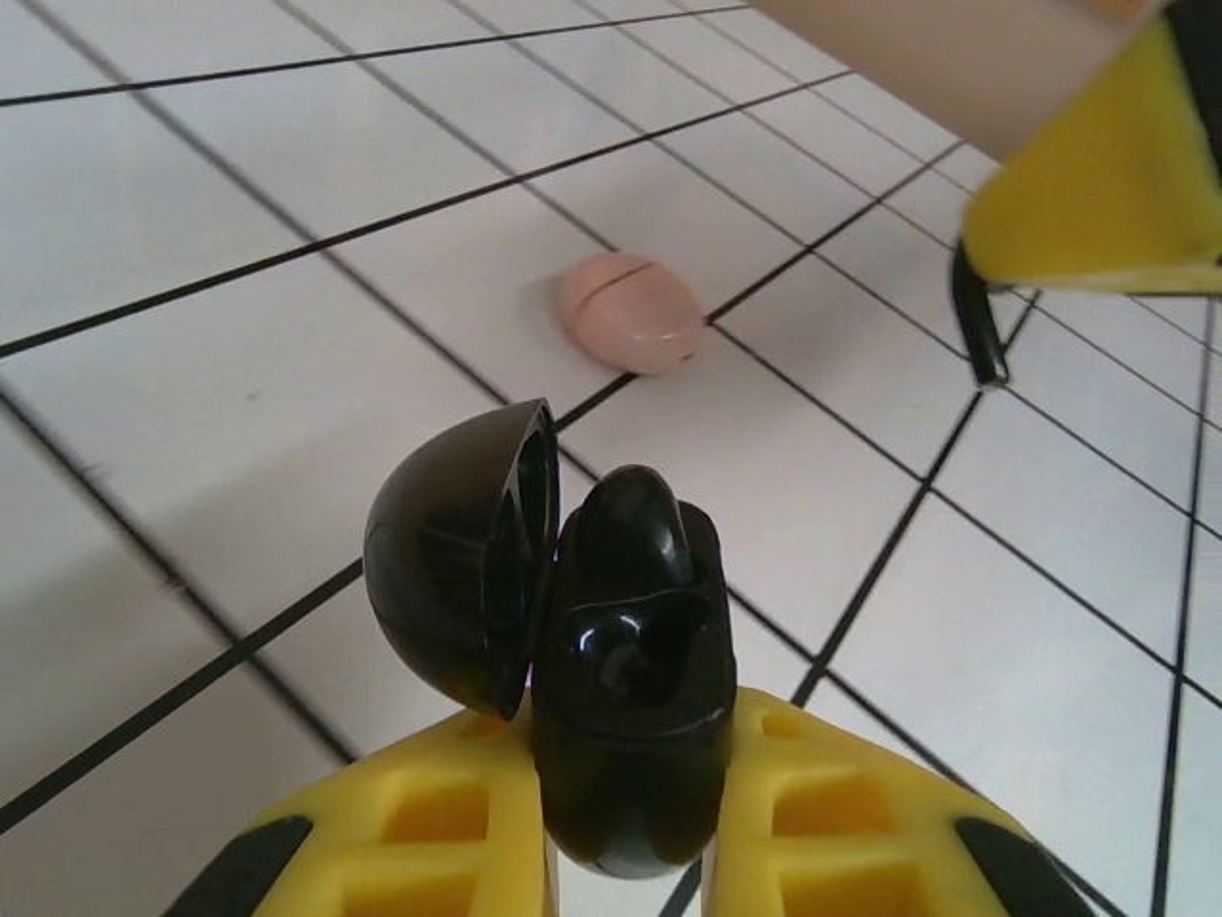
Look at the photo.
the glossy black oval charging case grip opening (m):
0.046
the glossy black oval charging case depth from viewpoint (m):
0.080
